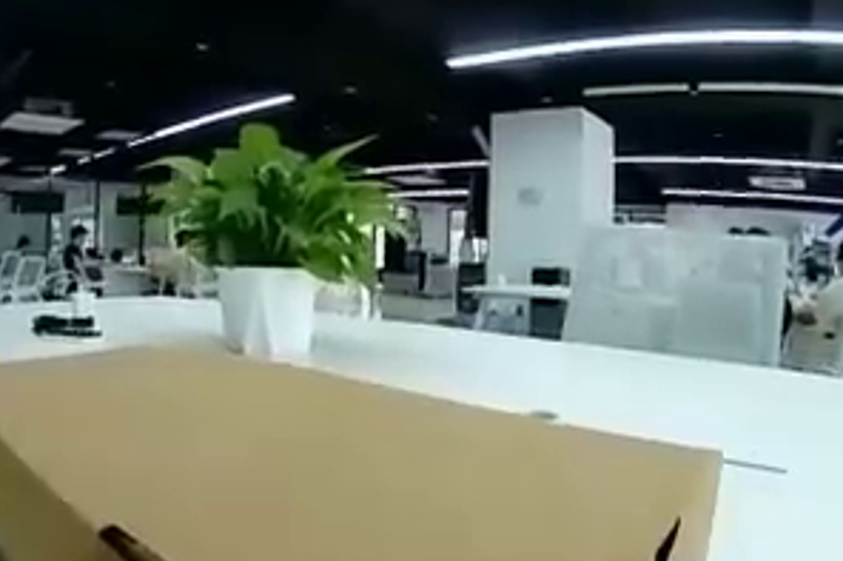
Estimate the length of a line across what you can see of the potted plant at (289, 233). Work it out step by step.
Actual span ~ 28.0 cm
Edge pixels: (210, 267), (386, 193)
Apparent span = sqrt((386 - 210)**2 + (267 - 193)**2) = 191 px
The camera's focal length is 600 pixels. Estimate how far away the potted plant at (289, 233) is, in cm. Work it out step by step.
Distance = focal length * actual span / apparent span = 600 * 28.0 / 191 = 88.0 cm
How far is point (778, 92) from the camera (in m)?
3.819
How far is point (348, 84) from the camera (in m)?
4.829
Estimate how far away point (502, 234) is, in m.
5.570
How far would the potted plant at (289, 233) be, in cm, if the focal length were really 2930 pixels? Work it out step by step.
Distance = focal length * actual span / apparent span = 2930 * 28.0 / 191 = 429.5 cm
